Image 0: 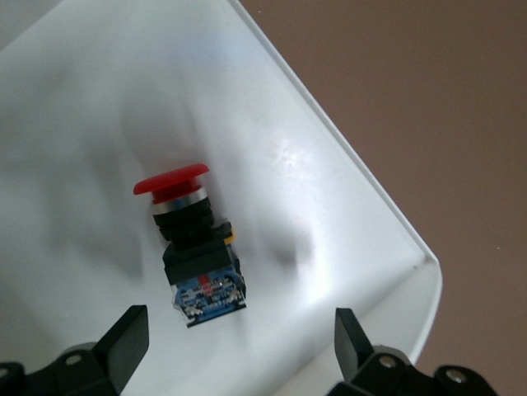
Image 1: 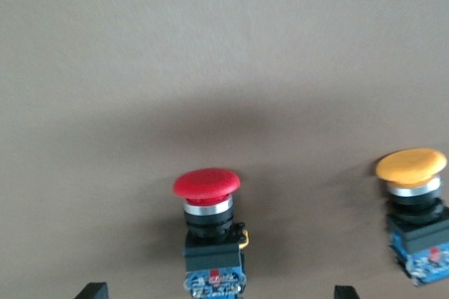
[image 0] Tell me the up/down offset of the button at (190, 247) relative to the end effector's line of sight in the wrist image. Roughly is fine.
4 centimetres up

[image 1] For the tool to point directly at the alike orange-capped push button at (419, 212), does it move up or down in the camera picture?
up

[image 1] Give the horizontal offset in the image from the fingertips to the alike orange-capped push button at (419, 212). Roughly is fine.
11 centimetres to the right

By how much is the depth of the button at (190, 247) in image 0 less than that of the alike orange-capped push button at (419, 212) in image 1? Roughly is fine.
7 centimetres

